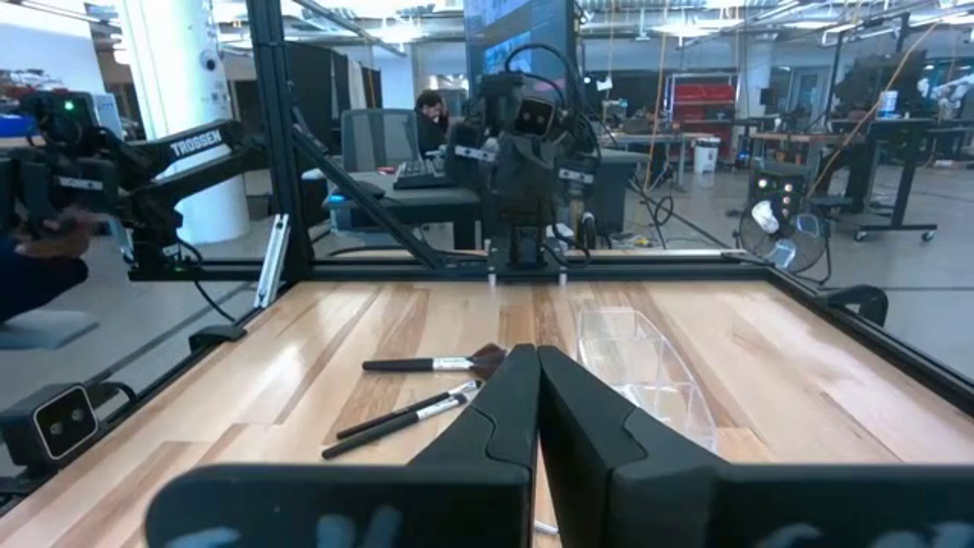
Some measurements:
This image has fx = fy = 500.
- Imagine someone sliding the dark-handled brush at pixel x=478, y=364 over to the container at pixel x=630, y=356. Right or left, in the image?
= right
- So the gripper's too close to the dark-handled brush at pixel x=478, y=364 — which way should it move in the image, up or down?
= up
